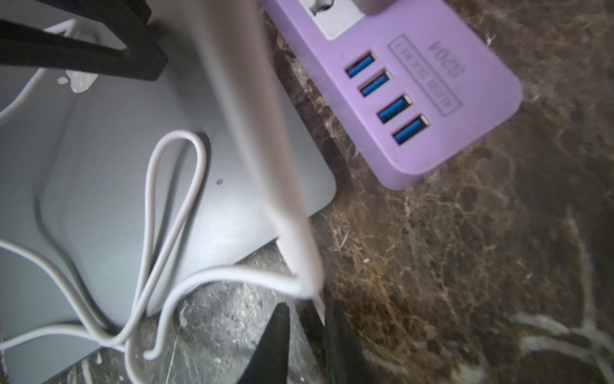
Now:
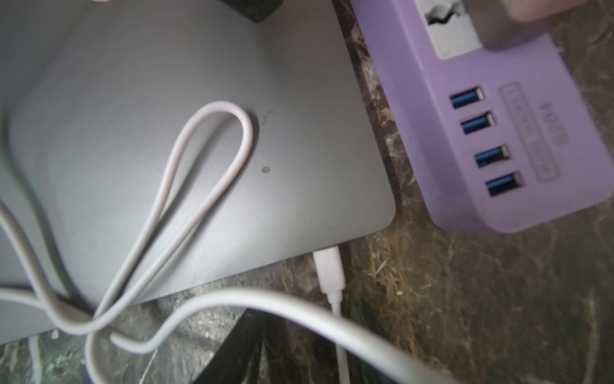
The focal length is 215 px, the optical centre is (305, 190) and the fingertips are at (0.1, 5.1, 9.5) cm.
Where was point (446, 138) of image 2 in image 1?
[349, 106]
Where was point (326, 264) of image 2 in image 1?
[289, 248]
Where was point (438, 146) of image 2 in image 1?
[350, 115]
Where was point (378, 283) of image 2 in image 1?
[344, 255]
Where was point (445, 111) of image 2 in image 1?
[343, 83]
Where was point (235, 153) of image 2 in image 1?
[194, 172]
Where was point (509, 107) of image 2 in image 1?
[400, 59]
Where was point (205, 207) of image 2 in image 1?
[178, 225]
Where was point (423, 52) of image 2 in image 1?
[314, 39]
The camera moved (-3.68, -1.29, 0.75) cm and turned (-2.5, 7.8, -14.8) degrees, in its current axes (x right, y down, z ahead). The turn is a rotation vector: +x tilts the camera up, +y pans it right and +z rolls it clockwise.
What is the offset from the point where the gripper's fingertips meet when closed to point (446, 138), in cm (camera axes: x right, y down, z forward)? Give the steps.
Match in image 1: (349, 106)
Lens distortion: small
Without the rotation = (349, 106) rotated by (2.5, -7.8, 14.8) degrees = (341, 108)
Shift in x = 341 - 446 = -105 px
Pixels from centre = 341 - 305 = 36 px
Depth = (focal length * move right - pixels from centre * move ahead) / shift = (215 * (-3.68) - 36 * 0.75) / (-105) = (-791.2 - 27) / (-105) = -818.2 / (-105) = 7.8 cm
Right of the camera = (x - centre x) * depth / focal length = (446 - 305) * 7.8 / 215 = 5.1 cm
Down from the camera = (y - centre y) * depth / focal length = (138 - 190) * 7.8 / 215 = -1.9 cm
Offset = (right, down, depth) - fingertips = (5.1, -1.9, 7.8) - (0.1, 5.1, 9.5) = (5.0, -7.0, -1.7) cm
Between the fingers? no
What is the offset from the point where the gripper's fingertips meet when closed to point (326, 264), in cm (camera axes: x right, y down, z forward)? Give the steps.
Match in image 1: (289, 248)
Lens distortion: small
Without the rotation = (289, 248) rotated by (2.5, -7.8, 14.8) degrees = (246, 230)
Shift in x = 246 - 326 = -80 px
Pixels from centre = 246 - 305 = -59 px
Depth = (focal length * move right - pixels from centre * move ahead) / shift = (215 * (-3.68) - (-59) * 0.75) / (-80) = (-791.2 - (-44.25)) / (-80) = -746.95 / (-80) = 9.3 cm
Right of the camera ≈ 0.9 cm
Down from the camera ≈ 3.0 cm
Offset = (right, down, depth) - fingertips = (0.9, 3.0, 9.3) - (0.1, 5.1, 9.5) = (0.8, -2.1, -0.2) cm
Between the fingers? no
